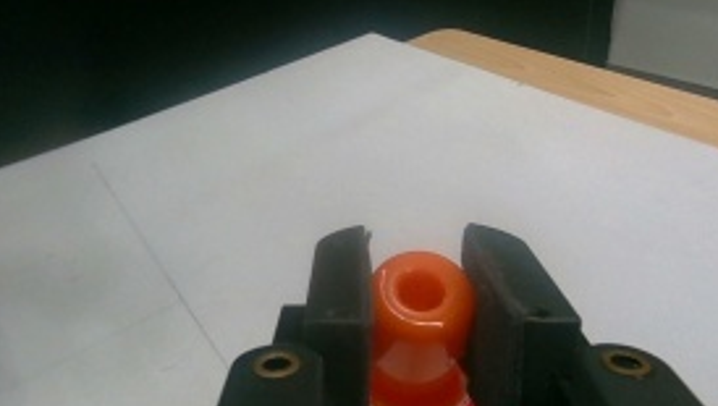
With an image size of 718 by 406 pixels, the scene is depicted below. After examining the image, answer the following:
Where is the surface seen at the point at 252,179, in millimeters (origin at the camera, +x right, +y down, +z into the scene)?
(-70, -15, 380)

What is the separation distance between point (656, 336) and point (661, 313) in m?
0.015

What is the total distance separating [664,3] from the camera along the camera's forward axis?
1.509m

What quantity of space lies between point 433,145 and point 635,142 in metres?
0.126

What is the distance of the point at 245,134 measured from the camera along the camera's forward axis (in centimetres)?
43.7

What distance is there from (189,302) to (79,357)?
5.6 cm

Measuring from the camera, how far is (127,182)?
0.401 metres

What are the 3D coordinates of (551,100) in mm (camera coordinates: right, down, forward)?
(140, -74, 417)

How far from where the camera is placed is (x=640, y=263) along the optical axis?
10.50 inches

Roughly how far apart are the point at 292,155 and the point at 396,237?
124mm

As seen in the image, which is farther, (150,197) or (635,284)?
(150,197)

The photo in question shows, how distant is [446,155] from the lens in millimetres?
372

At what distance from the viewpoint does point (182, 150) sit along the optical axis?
43.0cm

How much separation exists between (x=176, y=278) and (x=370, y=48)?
32.6cm

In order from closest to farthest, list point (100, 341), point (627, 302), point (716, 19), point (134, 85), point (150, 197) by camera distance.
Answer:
1. point (627, 302)
2. point (100, 341)
3. point (150, 197)
4. point (134, 85)
5. point (716, 19)

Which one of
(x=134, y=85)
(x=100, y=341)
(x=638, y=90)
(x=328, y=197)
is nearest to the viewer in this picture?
(x=100, y=341)

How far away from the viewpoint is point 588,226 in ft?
0.968

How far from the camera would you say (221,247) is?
32.3 centimetres

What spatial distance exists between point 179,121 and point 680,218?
0.367 meters

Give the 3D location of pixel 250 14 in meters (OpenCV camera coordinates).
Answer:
(-0.123, -0.213, 0.664)

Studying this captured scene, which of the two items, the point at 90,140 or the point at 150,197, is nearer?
the point at 150,197

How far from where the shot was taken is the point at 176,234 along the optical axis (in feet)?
1.117
